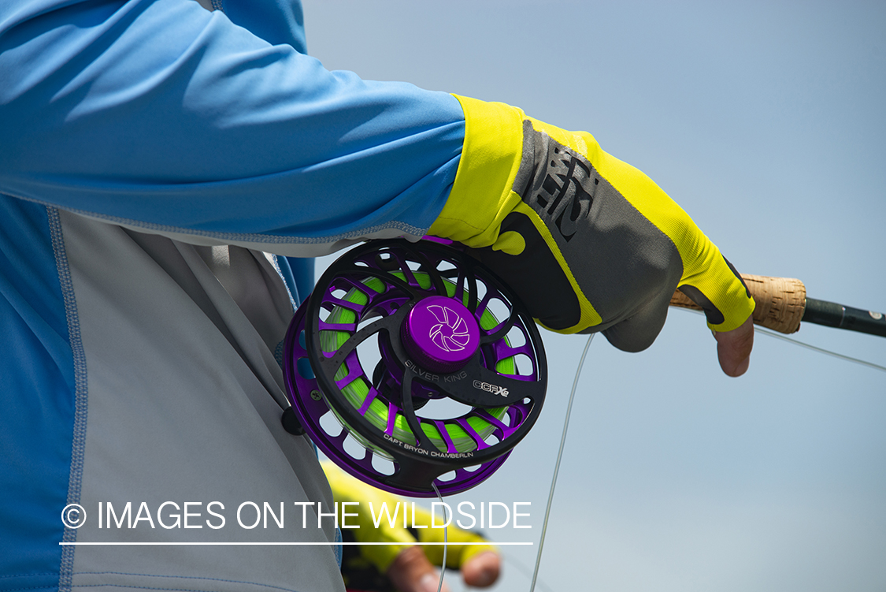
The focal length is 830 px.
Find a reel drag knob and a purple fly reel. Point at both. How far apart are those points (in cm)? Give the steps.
Reel drag knob: at (440, 334), depth ≈ 30.7 cm
Purple fly reel: at (415, 367), depth ≈ 30.9 cm
Offset across the image ≈ 1.6 cm
Depth offset = 30.9 - 30.7 = 0.2 cm
Straight-line distance = √(offset across the image² + depth offset²) = √(1.6² + 0.2²) = 1.6 cm
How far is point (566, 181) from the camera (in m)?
0.320
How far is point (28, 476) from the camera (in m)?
0.277
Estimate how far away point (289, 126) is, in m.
0.262
